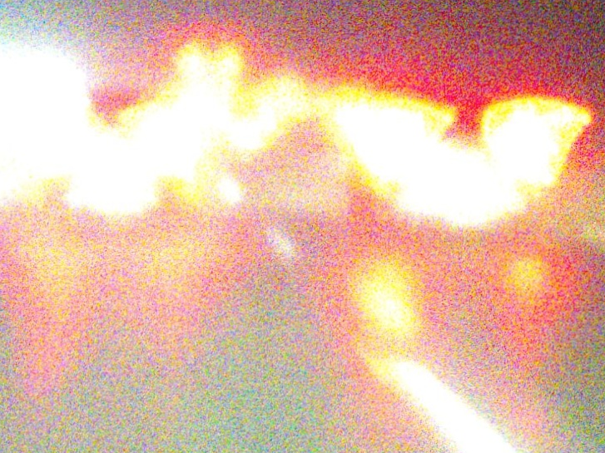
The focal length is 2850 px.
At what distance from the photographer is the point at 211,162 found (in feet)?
97.4

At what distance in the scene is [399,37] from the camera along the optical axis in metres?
54.2

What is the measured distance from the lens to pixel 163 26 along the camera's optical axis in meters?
54.0

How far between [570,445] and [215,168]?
57.9 ft

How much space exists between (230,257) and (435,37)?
24923mm

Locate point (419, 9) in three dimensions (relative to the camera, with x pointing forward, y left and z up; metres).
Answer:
(54.16, -2.21, 4.09)

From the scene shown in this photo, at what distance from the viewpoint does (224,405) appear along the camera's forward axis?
14.1 meters

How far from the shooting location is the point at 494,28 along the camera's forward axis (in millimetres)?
54451

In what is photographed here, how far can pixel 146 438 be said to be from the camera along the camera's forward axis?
1243 centimetres

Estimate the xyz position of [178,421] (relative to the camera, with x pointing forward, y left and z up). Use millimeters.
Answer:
(13230, 573, -900)

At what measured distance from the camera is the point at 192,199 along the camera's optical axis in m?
29.7

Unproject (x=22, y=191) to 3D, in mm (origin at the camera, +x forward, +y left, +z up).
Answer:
(29507, 2910, 357)

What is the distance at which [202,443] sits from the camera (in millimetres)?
12180

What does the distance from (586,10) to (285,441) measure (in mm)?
42433

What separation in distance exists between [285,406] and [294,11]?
132 feet

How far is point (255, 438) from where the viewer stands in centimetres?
1302

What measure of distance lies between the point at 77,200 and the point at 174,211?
1.03m
